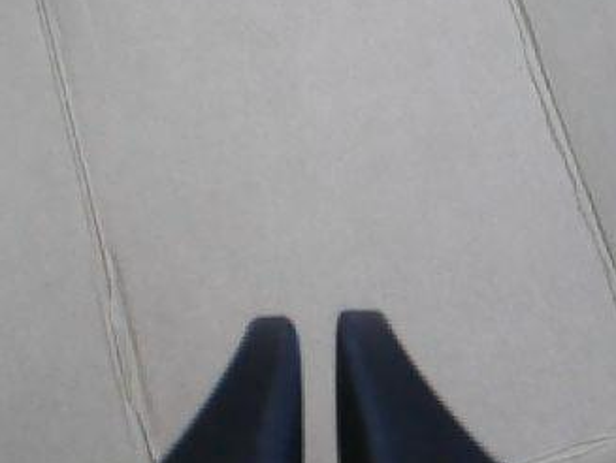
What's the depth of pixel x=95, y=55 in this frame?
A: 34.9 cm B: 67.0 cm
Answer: A
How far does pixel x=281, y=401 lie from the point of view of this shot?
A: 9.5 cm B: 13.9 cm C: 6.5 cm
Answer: A
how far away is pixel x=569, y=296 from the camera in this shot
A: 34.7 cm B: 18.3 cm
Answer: A
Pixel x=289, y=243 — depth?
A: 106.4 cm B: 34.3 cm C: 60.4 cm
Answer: B
